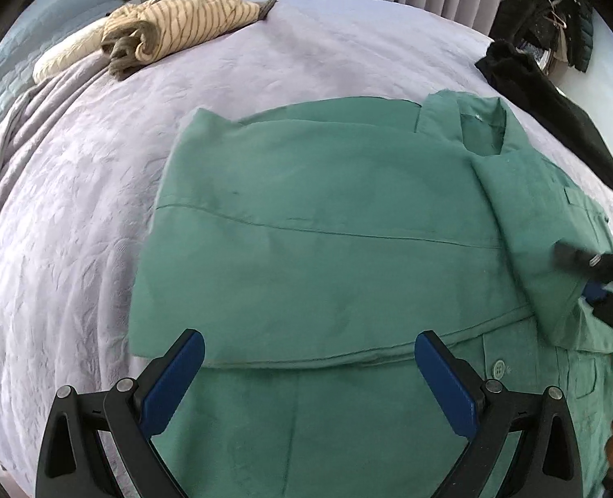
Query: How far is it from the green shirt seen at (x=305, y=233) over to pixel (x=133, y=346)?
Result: Best guess: 133 millimeters.
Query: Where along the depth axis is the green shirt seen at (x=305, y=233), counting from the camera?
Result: Its depth is about 157 millimeters.
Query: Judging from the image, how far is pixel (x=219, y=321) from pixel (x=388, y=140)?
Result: They're about 181 millimeters apart.
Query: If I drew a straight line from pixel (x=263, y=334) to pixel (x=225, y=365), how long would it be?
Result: About 28 millimeters, straight-line.
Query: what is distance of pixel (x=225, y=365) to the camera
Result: It's roughly 121 millimeters from the lens.
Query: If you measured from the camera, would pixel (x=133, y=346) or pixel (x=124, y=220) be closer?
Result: Pixel (x=133, y=346), it seems.
